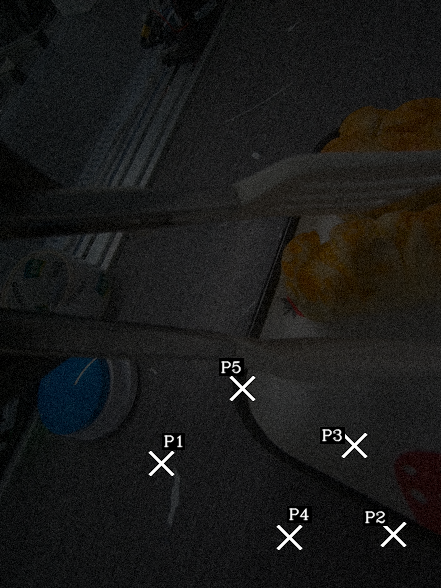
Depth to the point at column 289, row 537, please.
16.5 cm
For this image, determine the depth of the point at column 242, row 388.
18.1 cm
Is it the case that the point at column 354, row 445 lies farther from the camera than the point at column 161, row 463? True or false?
false
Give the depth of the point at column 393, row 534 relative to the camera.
14.8 cm
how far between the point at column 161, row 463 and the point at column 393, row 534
14.4 cm
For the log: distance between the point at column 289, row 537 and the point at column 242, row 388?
8.8 cm
